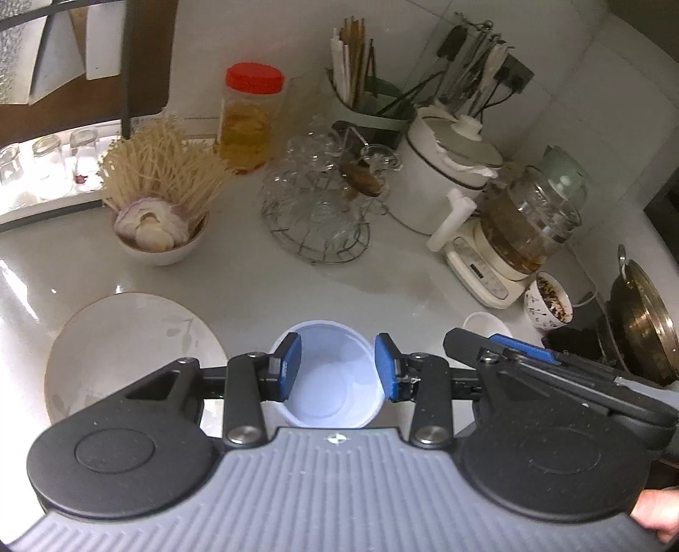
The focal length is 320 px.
Can you tell me whether the red-lidded jar at (251, 119) or the pale blue plastic bowl at (329, 381) is closer to the camera?
pale blue plastic bowl
How much more depth does the large white leaf-patterned plate at (127, 347) have than pixel (318, 471) in meters?
0.211
How far is the large white leaf-patterned plate at (127, 347) to the pale blue plastic bowl at (329, 381) in meters?
0.219
At what distance from the camera does pixel (217, 318) appear in meters?
0.338
Between the red-lidded jar at (251, 119) and pixel (326, 307), what's the distance in meters?
0.304
Which is nearer in depth, pixel (501, 109) or pixel (353, 337)?
pixel (353, 337)
